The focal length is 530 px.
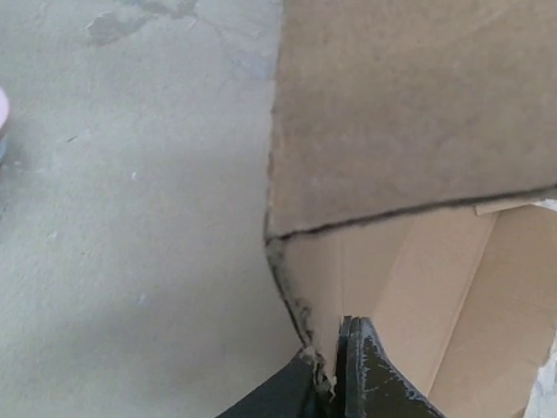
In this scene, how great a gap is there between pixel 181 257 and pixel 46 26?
0.121m

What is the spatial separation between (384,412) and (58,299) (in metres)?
0.184

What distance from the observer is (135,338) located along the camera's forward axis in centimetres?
24.1

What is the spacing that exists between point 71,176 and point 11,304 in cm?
5.9

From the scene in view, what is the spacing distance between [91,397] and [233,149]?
0.141 m

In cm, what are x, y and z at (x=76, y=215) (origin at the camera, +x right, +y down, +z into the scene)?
(-8.5, 0.3, 24.6)

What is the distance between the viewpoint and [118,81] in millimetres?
276

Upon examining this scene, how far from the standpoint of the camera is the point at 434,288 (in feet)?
1.104

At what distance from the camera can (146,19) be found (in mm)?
296

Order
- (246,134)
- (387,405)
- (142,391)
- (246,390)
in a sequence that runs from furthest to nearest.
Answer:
1. (246,134)
2. (246,390)
3. (142,391)
4. (387,405)

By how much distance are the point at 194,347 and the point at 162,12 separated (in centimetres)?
17.7

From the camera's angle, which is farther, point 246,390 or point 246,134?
point 246,134

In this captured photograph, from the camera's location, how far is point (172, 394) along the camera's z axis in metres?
0.241

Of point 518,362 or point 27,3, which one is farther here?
point 518,362

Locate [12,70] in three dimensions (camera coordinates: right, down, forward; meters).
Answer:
(-0.111, -0.059, 0.252)

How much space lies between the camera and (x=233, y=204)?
0.944 ft

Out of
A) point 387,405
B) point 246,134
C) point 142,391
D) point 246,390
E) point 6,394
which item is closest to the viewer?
point 387,405

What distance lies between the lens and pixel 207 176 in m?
0.285

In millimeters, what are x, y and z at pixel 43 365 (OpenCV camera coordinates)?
(-90, 61, 221)

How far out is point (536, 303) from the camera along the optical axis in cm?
34.9

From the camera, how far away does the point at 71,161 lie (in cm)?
25.2

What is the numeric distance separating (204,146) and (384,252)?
0.121 m

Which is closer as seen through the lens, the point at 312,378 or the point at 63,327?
the point at 312,378
